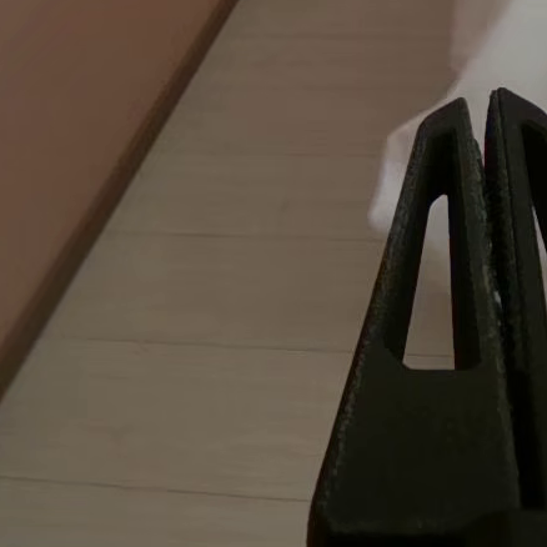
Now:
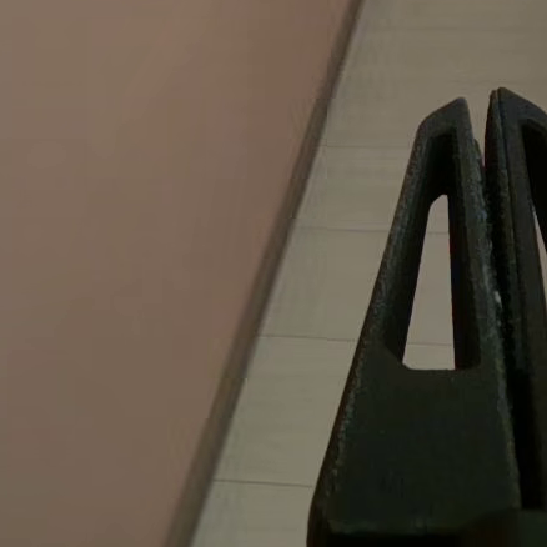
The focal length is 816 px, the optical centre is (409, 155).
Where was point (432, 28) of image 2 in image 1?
[295, 34]
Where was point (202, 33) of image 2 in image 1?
out of view
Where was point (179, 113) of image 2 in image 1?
out of view
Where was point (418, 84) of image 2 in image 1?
[265, 90]
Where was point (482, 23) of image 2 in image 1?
[344, 29]
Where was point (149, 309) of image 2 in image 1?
out of view
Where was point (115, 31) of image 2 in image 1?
out of view
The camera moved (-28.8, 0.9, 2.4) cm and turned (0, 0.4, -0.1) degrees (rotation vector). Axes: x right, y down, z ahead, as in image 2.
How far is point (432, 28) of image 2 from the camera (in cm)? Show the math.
Same point in image 1: (295, 34)
Lens distortion: small
With the camera's turn undone = (295, 34) rotated by (0, -0.4, 0.1) degrees = (289, 34)
Parallax in x = 289 - 432 = -143 px
Pixels from centre = 289 - 409 = -120 px
Depth = (focal length · move right - pixels from centre · move ahead) / parallax = (816 · (-28.8) - (-120) · 2.4) / (-143) = (-23500.8 - (-288)) / (-143) = -23212.8 / (-143) = 162.3 cm
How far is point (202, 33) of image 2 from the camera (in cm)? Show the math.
Same point in image 1: out of view, so can't triangulate
Depth by eye ≈ 83.8 cm
